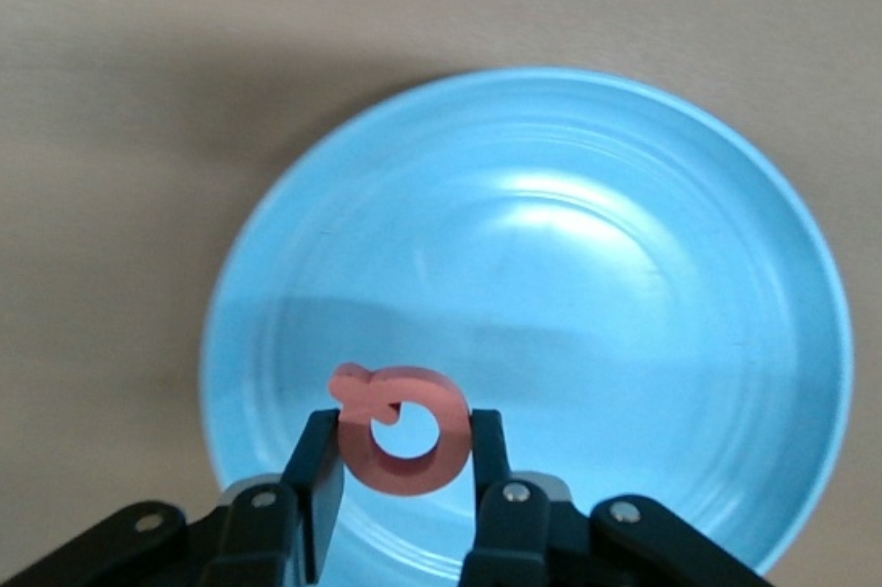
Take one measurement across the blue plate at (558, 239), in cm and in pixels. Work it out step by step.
True size ≈ 18.9 cm
Opposite edges: (233, 250), (849, 349)
Size in pixels = √((849 - 233)² + (349 - 250)²) = 624 px
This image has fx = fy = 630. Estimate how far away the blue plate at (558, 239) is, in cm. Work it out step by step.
Distance from the camera = focal length × true size / size in pixels = 630 × 18.9 / 624 = 19.1 cm
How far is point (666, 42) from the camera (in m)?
0.197
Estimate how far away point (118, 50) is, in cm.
19.4
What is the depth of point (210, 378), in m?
0.190
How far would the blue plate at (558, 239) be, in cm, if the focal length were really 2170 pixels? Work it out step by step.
Distance from the camera = focal length × true size / size in pixels = 2170 × 18.9 / 624 = 65.7 cm
